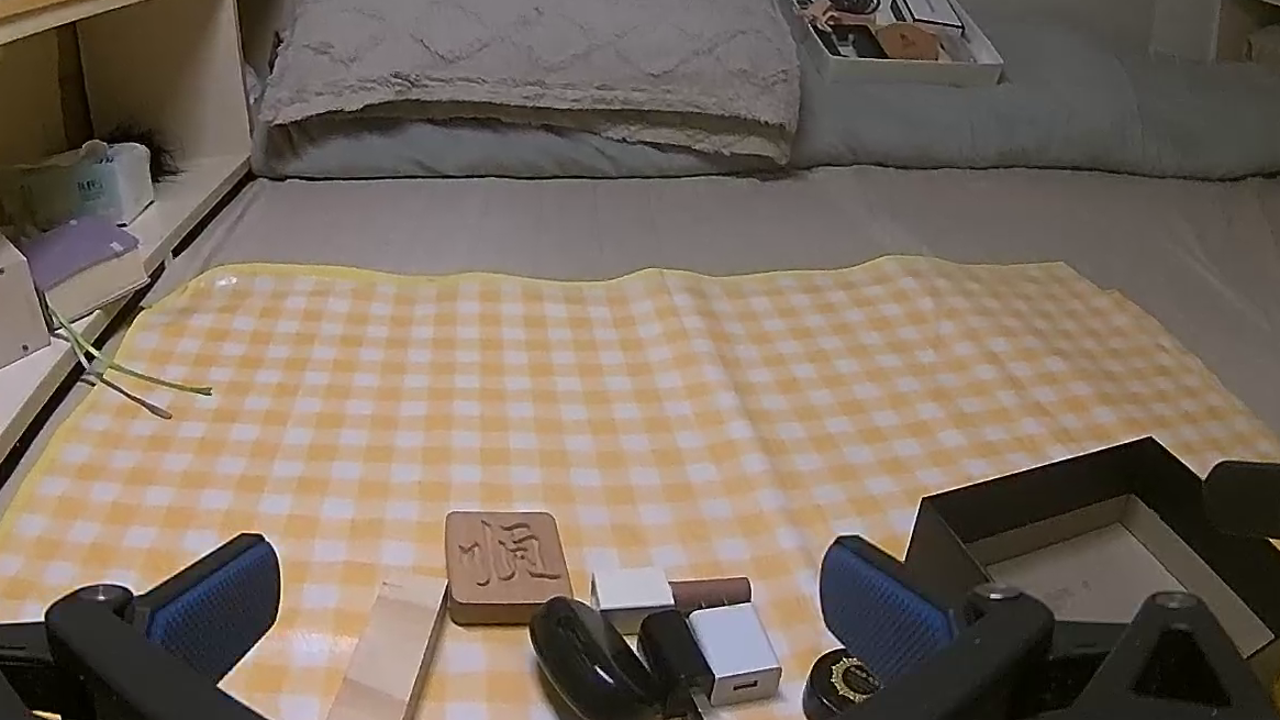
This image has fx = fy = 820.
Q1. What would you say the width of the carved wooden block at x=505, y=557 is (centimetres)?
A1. My estimate is 6.6 cm.

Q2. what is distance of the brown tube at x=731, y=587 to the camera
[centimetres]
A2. It's 43.4 cm away.

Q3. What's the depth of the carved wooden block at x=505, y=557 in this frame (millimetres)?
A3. Estimated at 444 mm.

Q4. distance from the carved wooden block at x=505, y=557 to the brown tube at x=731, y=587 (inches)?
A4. Approximately 5.0 in.

